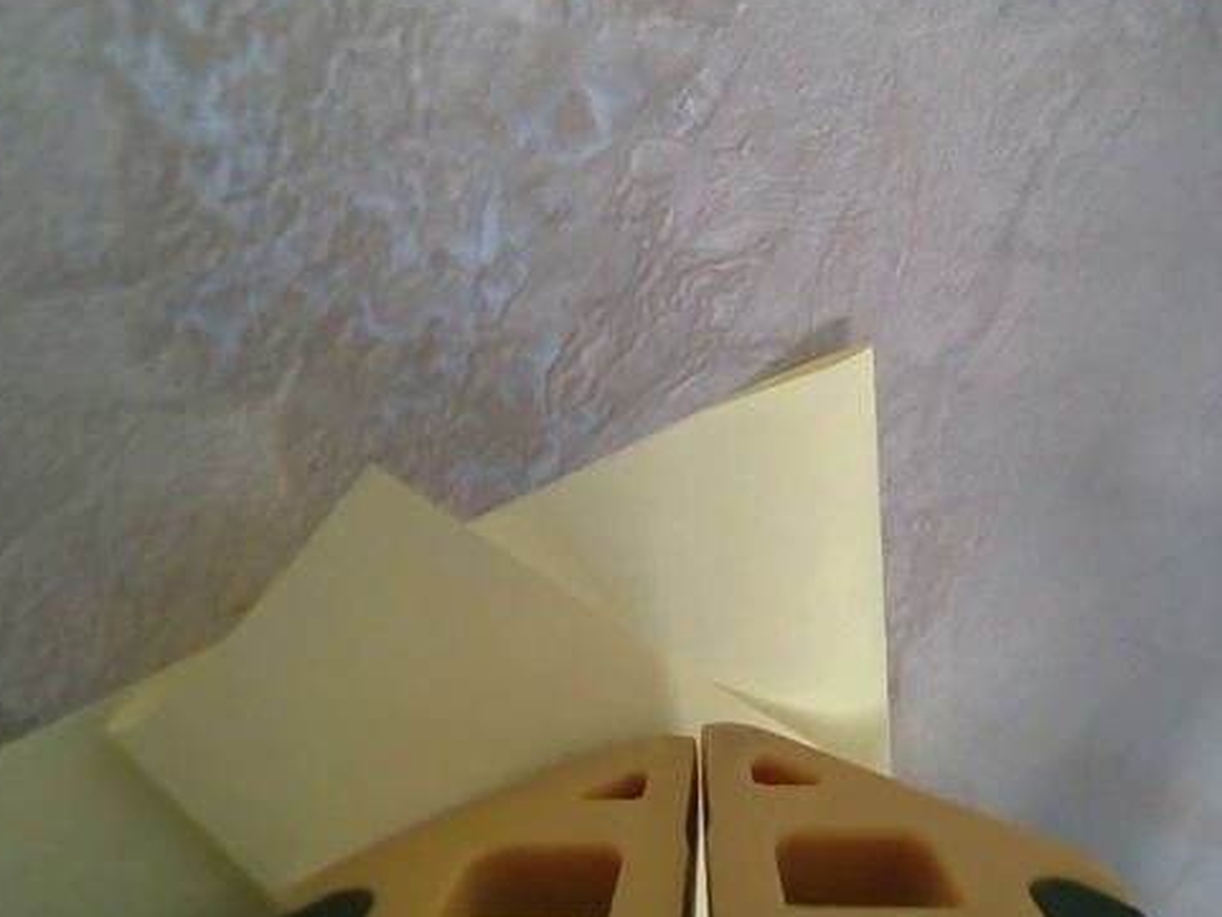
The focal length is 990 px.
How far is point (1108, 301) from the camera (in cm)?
15.1
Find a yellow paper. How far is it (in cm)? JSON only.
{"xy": [407, 674], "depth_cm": 7.3}
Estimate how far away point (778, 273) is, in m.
0.10
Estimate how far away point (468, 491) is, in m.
0.07
